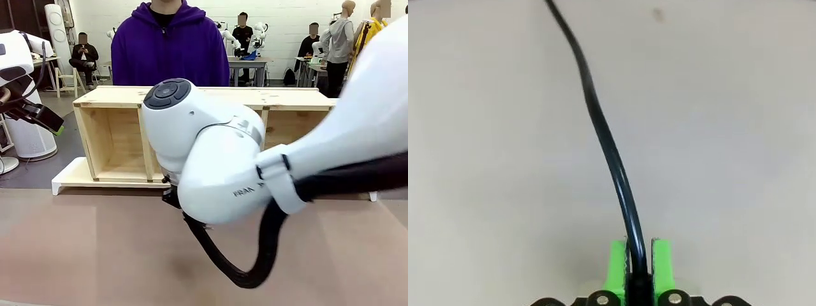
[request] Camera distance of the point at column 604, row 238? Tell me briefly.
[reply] It's roughly 30 centimetres from the lens.
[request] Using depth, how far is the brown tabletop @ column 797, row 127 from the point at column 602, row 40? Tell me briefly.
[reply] Straight line: 22 centimetres.
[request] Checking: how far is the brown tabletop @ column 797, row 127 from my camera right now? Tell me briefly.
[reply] The camera is 31 centimetres from the brown tabletop @ column 797, row 127.
